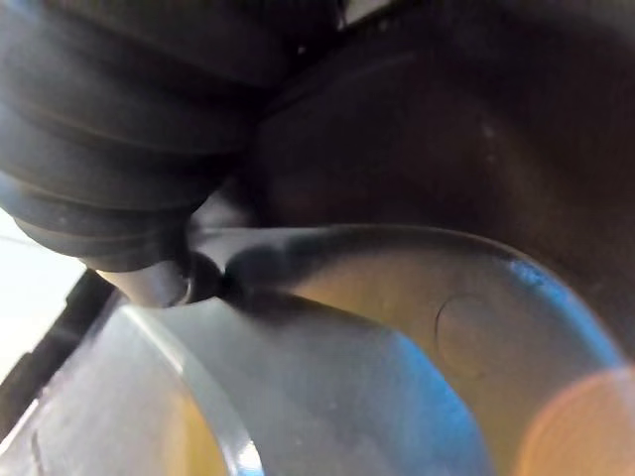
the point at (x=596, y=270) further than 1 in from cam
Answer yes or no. yes
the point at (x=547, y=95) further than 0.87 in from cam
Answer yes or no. yes
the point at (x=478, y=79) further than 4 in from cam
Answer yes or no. no
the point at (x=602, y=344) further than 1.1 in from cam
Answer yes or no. yes
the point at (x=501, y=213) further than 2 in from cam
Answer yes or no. yes
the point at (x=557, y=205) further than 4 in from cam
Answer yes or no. no
